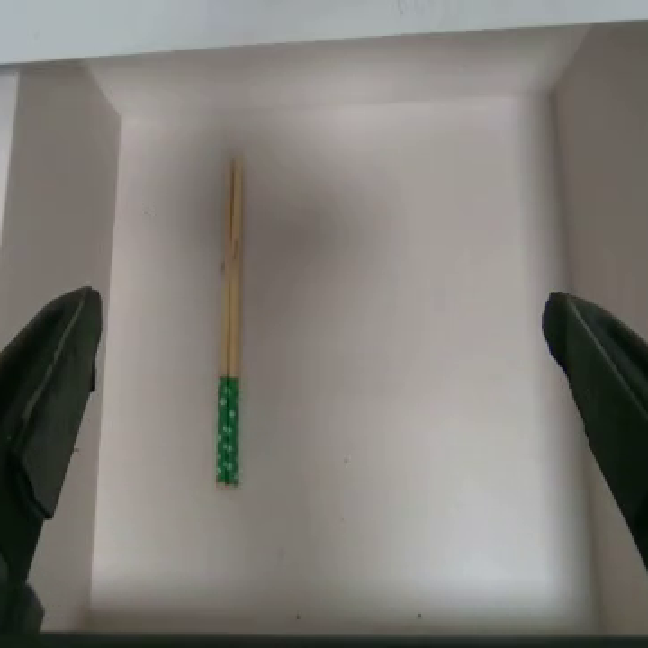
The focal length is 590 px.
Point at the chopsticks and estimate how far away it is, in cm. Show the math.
Pixel: (231, 324)
Edge pixels: (226, 485), (234, 159)
Apparent size = sqrt((234 - 226)^2 + (485 - 159)^2) = 326 px
Physical size: about 22.7 cm
Depth = focal length * physical size / apparent size = 590 * 22.7 / 326 = 41.1 cm
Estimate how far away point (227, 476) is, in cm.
39.0
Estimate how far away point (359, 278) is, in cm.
40.7
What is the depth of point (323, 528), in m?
0.384
